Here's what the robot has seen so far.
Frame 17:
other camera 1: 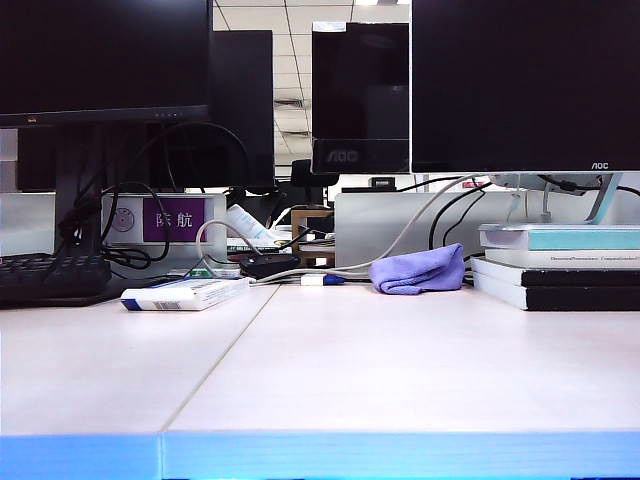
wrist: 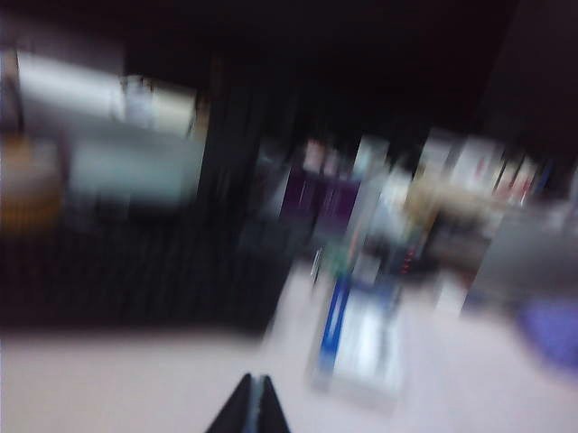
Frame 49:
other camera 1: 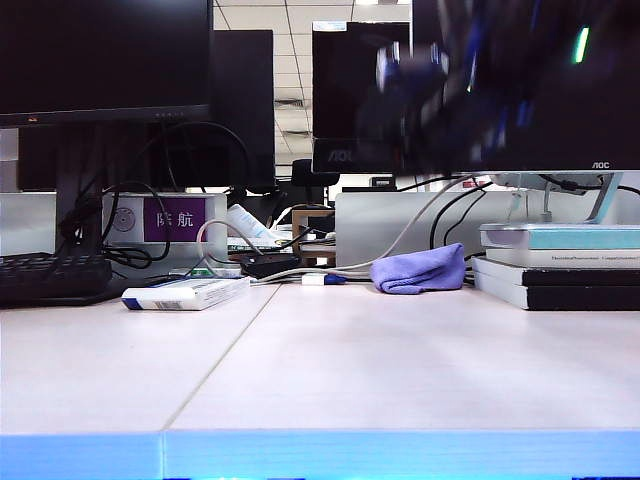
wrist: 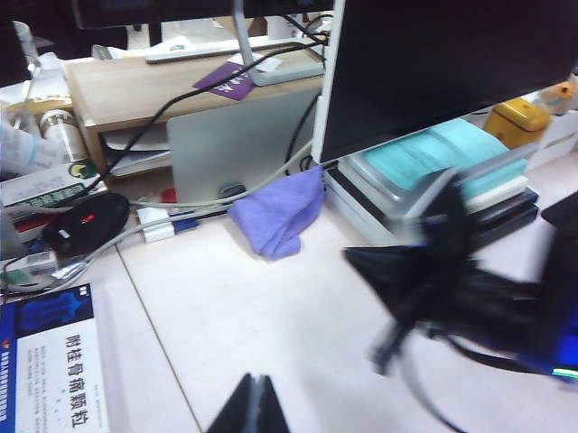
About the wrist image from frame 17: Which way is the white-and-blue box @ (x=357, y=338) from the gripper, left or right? right
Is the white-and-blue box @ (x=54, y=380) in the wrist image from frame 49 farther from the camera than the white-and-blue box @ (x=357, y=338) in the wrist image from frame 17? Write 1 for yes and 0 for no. 0
